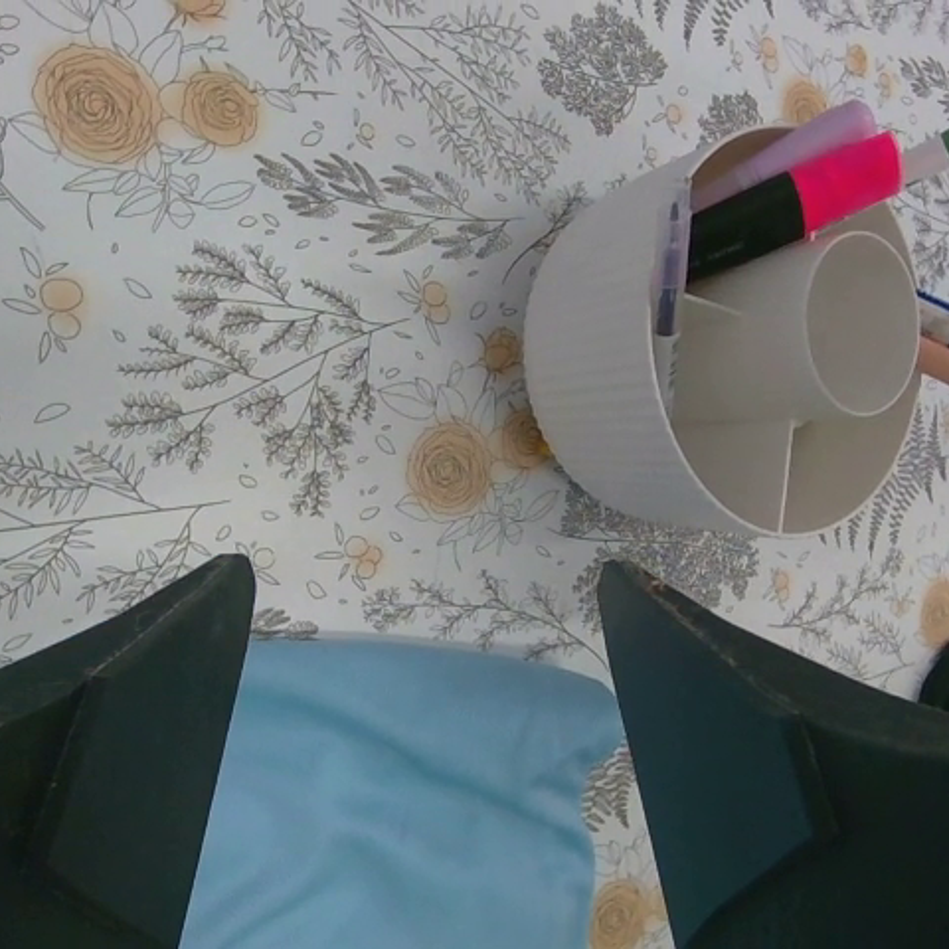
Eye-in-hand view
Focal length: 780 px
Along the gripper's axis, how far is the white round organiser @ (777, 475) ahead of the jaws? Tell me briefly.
About 10.0 centimetres along the axis.
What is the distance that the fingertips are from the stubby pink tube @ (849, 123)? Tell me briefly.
Looks like 22.1 centimetres.
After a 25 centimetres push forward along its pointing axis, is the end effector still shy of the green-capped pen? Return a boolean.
false
